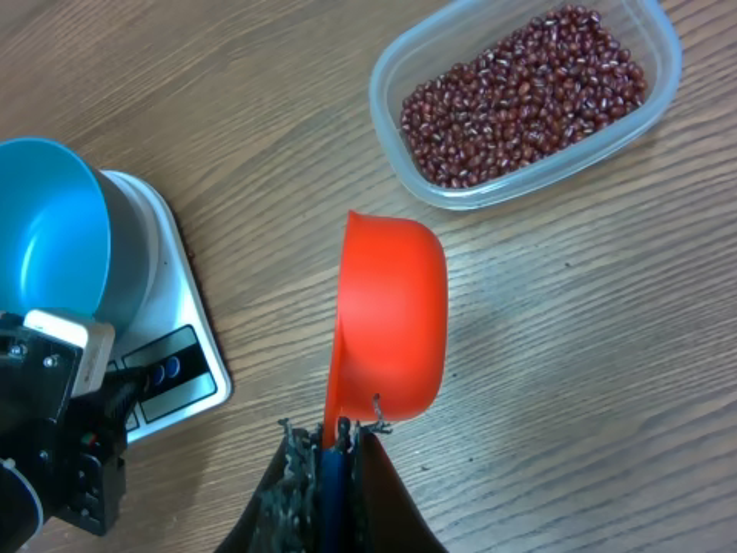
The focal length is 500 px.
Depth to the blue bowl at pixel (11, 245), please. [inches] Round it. 15 inches
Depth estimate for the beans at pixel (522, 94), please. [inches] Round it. 12 inches
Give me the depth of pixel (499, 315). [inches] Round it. 13 inches
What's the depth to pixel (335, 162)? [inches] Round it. 15 inches
